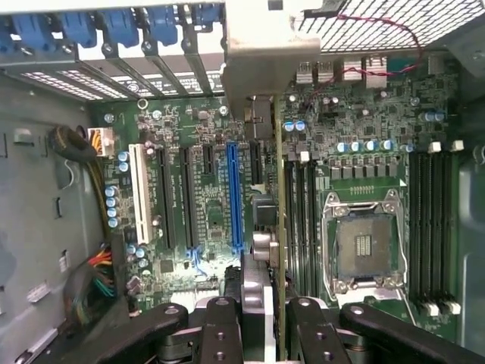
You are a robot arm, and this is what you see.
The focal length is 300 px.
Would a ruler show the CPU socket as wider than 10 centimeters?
no
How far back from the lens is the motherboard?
25.5 centimeters
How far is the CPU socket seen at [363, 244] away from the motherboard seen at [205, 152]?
16.7 centimeters
